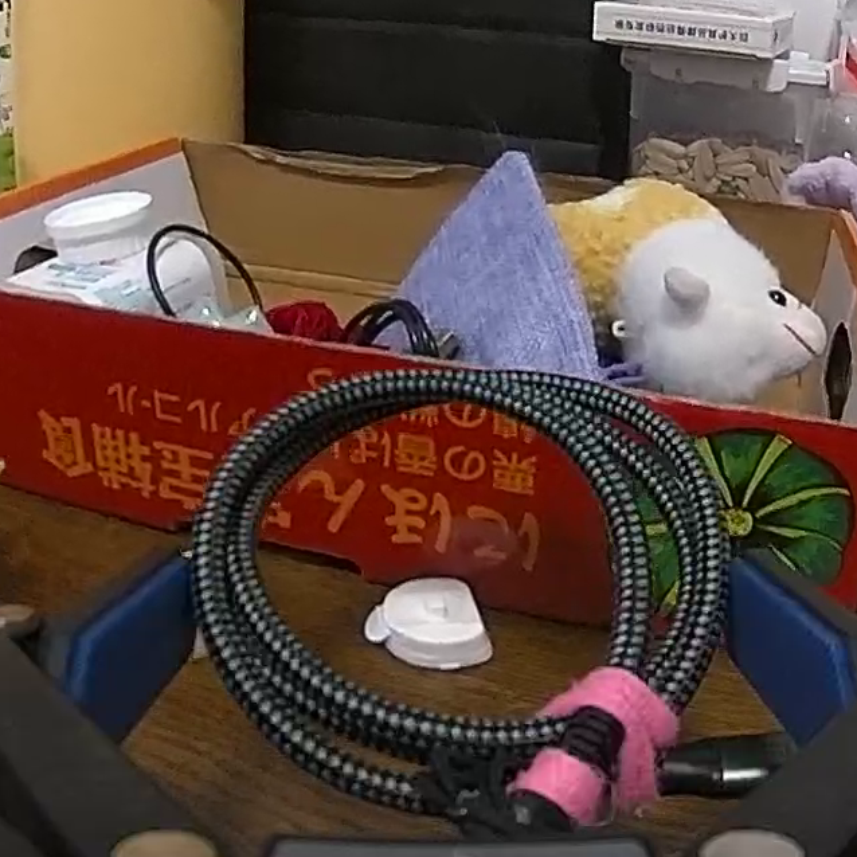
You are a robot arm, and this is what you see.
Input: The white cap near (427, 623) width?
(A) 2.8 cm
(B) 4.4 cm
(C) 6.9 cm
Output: A
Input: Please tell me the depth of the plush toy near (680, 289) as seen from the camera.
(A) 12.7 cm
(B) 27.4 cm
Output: B
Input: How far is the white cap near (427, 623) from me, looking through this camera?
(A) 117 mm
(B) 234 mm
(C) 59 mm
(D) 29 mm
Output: B
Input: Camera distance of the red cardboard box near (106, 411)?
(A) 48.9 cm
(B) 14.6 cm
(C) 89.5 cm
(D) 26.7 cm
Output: D
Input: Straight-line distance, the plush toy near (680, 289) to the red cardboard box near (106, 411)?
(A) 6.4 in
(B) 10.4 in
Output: A
